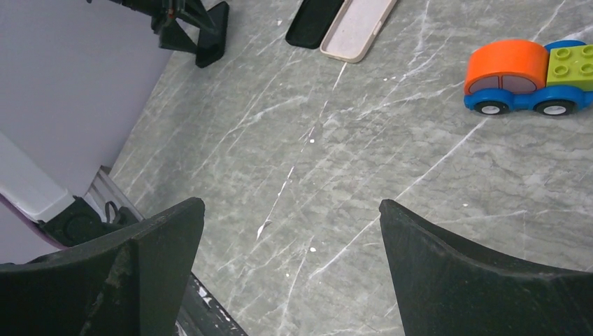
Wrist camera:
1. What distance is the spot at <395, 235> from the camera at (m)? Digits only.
0.122
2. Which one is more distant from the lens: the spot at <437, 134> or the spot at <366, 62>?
spot at <366, 62>
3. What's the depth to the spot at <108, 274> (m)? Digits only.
0.077
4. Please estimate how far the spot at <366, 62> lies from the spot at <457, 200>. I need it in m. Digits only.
0.214
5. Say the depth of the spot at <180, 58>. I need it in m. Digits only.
0.698
